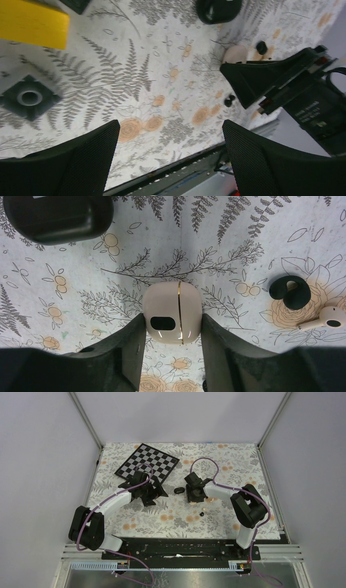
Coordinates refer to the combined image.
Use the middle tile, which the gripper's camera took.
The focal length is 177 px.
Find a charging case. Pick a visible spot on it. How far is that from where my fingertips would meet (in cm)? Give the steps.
Where the fingertips would meet: pixel (173, 317), depth ≈ 14.9 cm
Charging case: pixel (172, 312), depth ≈ 12.5 cm
Forward = object depth - fingertip depth = 12.5 - 14.9 = -2.4 cm
Right of the fingertips ≈ -0.1 cm
Down from the fingertips ≈ -0.7 cm
Distance = √(forward² + right² + down²) = √((-2.4)² + (-0.1)² + (-0.7)²) = 2.5 cm
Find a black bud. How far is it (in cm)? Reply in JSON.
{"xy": [290, 290], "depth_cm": 12.9}
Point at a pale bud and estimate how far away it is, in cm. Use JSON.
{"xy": [329, 319], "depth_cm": 12.7}
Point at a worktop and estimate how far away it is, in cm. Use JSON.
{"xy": [245, 236], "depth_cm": 12.0}
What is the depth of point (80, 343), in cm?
18.2
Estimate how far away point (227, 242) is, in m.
0.12
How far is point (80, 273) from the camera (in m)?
0.14
